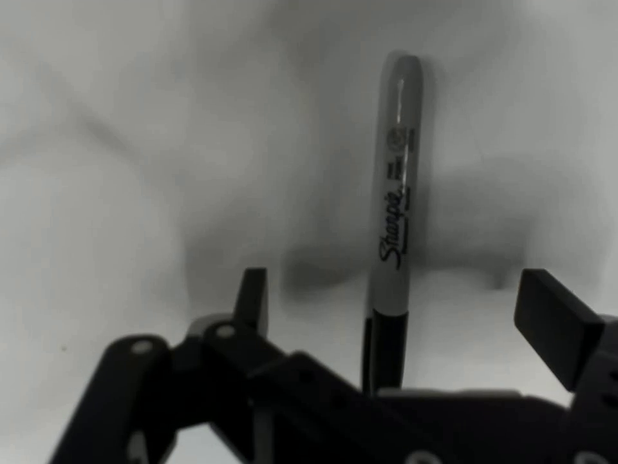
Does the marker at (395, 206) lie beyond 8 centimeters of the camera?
Yes.
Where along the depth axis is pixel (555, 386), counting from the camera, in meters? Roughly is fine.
Roughly 0.20 meters.
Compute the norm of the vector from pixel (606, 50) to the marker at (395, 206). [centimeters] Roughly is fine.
Roughly 8 centimeters.
